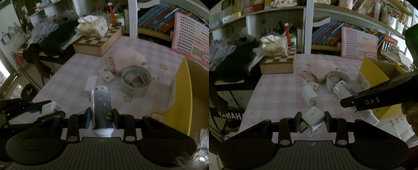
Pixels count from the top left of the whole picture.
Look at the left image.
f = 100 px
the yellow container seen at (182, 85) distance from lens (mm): 150
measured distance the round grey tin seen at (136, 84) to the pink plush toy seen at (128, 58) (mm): 77
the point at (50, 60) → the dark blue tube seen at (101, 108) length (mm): 474
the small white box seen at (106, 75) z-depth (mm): 296
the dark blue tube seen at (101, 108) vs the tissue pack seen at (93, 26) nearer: dark blue tube
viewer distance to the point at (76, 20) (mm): 460
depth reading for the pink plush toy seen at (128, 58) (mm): 264
